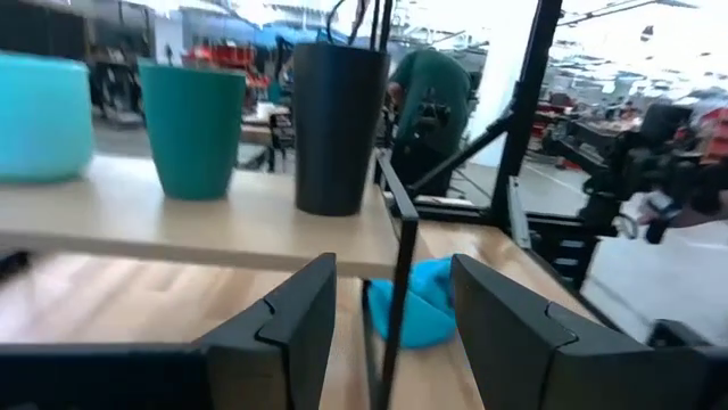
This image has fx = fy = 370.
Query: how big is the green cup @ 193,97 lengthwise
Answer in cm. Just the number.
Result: 10
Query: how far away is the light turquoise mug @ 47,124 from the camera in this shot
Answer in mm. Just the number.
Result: 274
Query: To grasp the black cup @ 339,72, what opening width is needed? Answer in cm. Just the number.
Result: 6
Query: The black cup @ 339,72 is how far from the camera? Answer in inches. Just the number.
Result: 10
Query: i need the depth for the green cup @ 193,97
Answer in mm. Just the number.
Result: 260
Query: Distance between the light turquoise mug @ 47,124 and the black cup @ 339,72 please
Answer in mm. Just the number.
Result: 225
